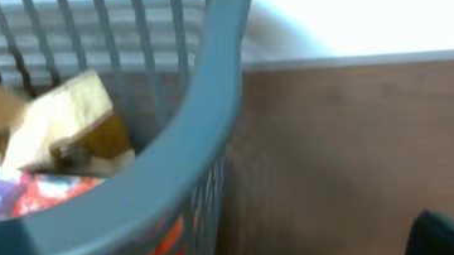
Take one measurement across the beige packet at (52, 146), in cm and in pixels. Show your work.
True size ~ 10.2 cm
Edge pixels: (12, 167), (115, 114)
Size in pixels = sqrt((115 - 12)**2 + (167 - 114)**2) = 116 px
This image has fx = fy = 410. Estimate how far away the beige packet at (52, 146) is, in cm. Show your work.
Depth = focal length * true size / size in pixels = 410 * 10.2 / 116 = 36.1 cm
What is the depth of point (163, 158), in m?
0.142
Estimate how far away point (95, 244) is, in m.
0.123
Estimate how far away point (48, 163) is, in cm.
36.4
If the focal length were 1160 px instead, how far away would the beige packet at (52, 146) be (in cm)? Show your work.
Depth = focal length * true size / size in pixels = 1160 * 10.2 / 116 = 102.0 cm
